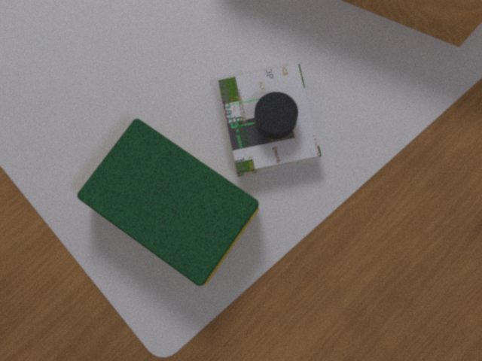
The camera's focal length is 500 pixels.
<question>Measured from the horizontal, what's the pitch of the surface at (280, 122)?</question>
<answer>~0 deg</answer>
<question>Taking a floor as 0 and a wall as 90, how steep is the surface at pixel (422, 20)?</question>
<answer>~90 deg</answer>
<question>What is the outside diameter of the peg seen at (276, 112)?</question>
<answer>~3 cm</answer>
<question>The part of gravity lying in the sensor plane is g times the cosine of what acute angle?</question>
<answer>~79 deg</answer>
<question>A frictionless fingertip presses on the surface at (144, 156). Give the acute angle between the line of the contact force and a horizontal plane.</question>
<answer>~90 deg</answer>
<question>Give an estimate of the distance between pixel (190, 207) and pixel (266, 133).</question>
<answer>~7 cm</answer>
